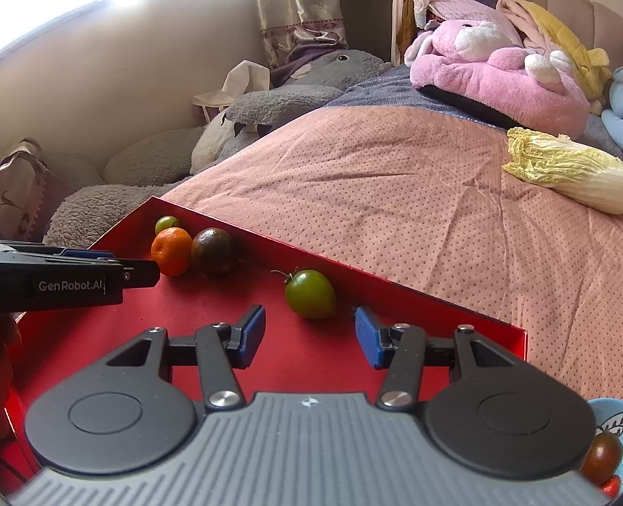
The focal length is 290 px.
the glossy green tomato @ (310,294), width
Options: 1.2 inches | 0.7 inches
1.2 inches
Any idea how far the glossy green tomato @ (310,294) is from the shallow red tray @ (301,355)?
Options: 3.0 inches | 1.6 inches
1.6 inches
